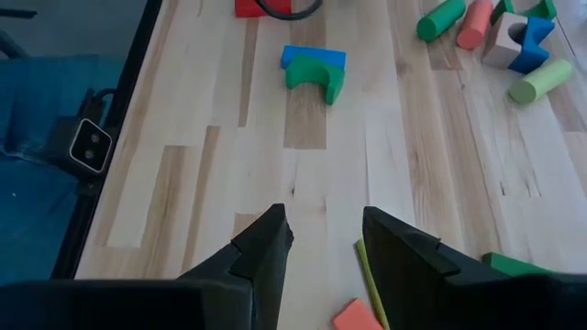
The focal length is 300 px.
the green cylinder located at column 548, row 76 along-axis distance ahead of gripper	25 cm.
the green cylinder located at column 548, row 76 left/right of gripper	Right.
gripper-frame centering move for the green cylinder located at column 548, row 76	27 cm to the right, 3 cm up.
